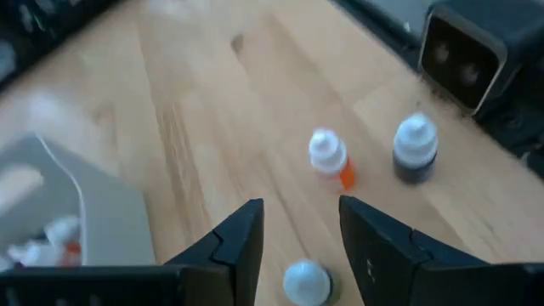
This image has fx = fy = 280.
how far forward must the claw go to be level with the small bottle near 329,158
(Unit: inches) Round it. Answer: 1 in
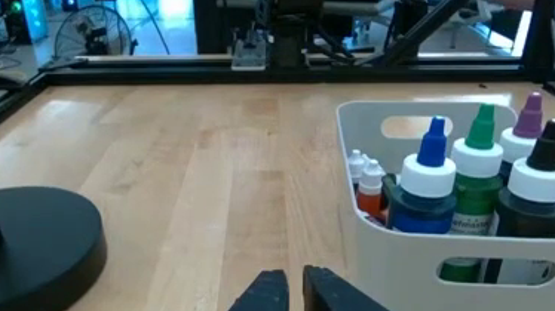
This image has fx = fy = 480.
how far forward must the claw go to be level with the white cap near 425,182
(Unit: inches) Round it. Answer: 5 in
